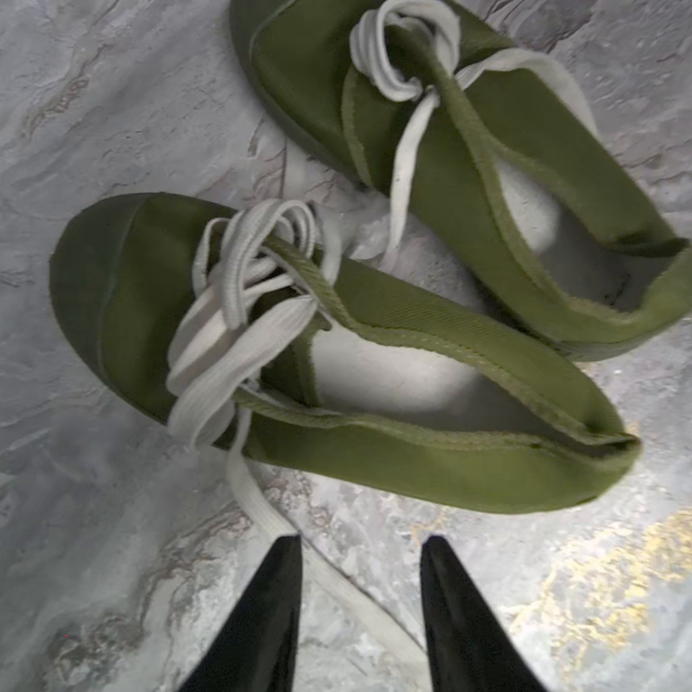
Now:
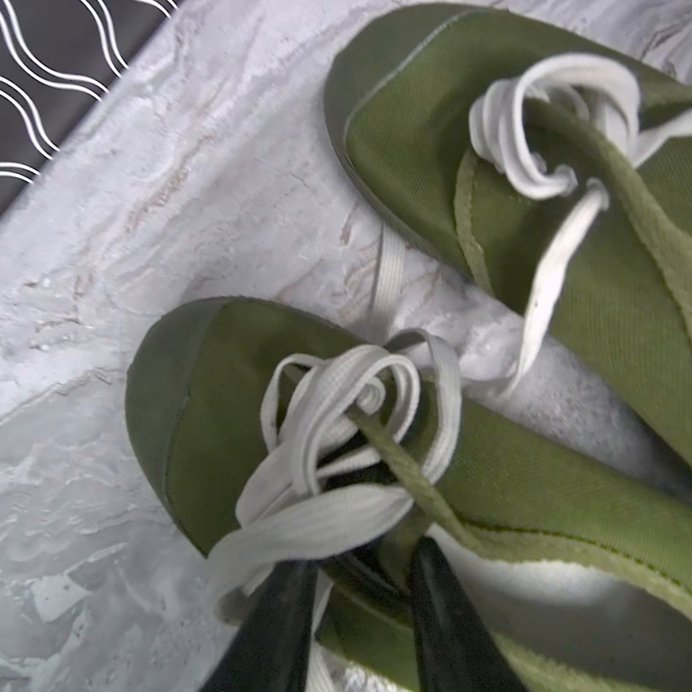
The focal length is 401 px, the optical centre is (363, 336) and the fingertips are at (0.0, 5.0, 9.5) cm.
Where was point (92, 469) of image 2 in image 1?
[4, 367]
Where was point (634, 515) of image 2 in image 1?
[460, 320]
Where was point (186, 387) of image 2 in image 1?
[114, 269]
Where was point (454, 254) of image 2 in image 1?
[342, 152]
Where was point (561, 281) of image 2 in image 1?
[413, 161]
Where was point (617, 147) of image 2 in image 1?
[443, 65]
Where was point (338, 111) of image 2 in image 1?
[243, 30]
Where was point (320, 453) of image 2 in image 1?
[246, 281]
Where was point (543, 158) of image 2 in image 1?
[401, 72]
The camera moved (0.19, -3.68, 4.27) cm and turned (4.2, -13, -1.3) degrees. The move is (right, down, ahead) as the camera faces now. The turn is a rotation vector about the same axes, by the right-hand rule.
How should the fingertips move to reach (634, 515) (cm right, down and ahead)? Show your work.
Match in image 1: (460, 320)
Lens distortion: small
Without the rotation = (460, 320) rotated by (-4.2, 13, 1.3) degrees = (564, 353)
Shift in y = 353 - 515 = -162 px
Pixels from centre = 353 - 336 = 17 px
Depth = (focal length * move down - pixels from centre * move ahead) / shift = (401 * (-3.68) - 17 * 4.27) / (-162) = (-1475.68 - 72.59) / (-162) = -1548.27 / (-162) = 9.6 cm
Right of the camera ≈ 6.5 cm
Down from the camera ≈ 4.0 cm
From the fingertips = (right, down, depth) - fingertips = (6.5, 4.0, 9.6) - (0.0, 5.0, 9.5) = (6.5, -1.0, 0.1) cm
Between the fingers? no
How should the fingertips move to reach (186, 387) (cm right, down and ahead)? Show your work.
Match in image 1: (114, 269)
Lens distortion: small, but non-square pixels can throw off triangulation
Depth ≈ 15.6 cm
Right of the camera = (x - centre x) * depth / focal length = (186 - 363) * 15.6 / 401 = -6.9 cm
Down from the camera = (y - centre y) * depth / focal length = (387 - 336) * 15.6 / 401 = 2.0 cm
From the fingertips = (right, down, depth) - fingertips = (-6.9, 2.0, 15.6) - (0.0, 5.0, 9.5) = (-6.9, -3.0, 6.1) cm
Between the fingers? no
